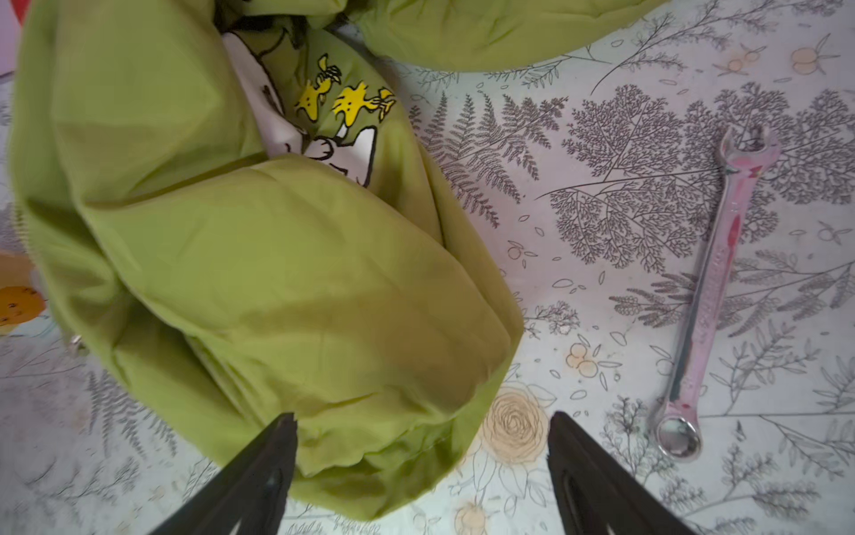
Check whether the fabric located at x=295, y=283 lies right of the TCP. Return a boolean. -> false
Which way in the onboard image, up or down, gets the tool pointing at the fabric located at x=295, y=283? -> up
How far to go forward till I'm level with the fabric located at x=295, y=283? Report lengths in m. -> around 0.066 metres
